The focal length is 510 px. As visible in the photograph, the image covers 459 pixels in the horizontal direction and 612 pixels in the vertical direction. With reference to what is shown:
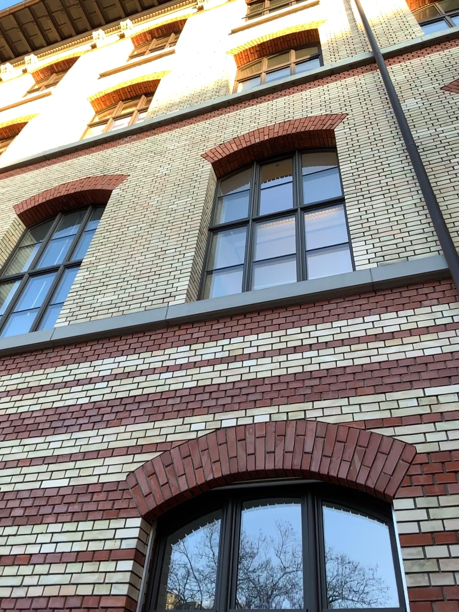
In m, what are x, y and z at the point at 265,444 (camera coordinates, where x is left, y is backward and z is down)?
(-0.26, -3.66, 1.04)

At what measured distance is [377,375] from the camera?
3.75 metres

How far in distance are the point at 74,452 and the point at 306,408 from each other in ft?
6.34

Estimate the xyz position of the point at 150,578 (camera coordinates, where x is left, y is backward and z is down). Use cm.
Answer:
(55, -359, 197)

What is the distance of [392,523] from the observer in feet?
10.3

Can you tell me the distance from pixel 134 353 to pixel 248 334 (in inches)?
45.0

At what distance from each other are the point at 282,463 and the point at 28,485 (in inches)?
82.0

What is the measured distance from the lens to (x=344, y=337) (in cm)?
412

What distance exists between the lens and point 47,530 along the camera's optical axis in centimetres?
372

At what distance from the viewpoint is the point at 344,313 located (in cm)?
431

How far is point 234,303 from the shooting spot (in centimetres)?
475

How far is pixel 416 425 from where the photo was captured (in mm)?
3365

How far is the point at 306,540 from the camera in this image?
10.9ft

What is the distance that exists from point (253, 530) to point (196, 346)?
174 centimetres

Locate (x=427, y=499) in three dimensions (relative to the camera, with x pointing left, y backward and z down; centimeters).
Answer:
(-119, -303, 119)

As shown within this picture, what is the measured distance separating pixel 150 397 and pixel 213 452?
0.86 meters

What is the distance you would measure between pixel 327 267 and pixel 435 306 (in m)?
1.17

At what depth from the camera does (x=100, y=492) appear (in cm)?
380

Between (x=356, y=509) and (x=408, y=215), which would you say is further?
(x=408, y=215)
